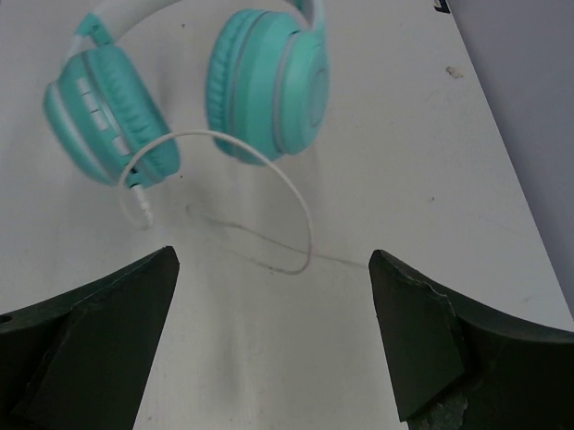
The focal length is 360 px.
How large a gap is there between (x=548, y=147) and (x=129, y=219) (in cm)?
56.3

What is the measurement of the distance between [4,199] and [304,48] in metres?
0.323

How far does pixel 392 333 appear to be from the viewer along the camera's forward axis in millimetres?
121

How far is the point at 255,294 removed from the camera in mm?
368

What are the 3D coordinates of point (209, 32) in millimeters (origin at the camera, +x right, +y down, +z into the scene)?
(-106, -250, 496)

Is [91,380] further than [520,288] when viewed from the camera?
No

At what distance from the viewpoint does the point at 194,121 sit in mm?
431

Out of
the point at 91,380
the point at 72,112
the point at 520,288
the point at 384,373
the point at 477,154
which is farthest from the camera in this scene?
the point at 477,154

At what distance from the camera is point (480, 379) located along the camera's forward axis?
0.066 m

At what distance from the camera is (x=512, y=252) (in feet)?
1.584

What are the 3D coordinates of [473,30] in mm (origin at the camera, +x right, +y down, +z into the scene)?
(334, -330, 643)

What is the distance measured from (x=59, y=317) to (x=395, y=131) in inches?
19.77

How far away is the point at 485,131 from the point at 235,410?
0.534 metres

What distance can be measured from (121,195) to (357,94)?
348 millimetres

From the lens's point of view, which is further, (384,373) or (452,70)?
(452,70)

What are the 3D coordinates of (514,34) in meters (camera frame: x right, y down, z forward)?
(0.359, -0.285, 0.568)

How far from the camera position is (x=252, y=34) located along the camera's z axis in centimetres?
18.4

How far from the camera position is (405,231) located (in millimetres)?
449

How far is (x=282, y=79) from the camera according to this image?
0.603 feet

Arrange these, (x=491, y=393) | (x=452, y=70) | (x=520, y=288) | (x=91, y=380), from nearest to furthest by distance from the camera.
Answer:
(x=491, y=393) < (x=91, y=380) < (x=520, y=288) < (x=452, y=70)

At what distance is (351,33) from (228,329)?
488mm

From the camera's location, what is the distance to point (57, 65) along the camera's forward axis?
0.412 metres
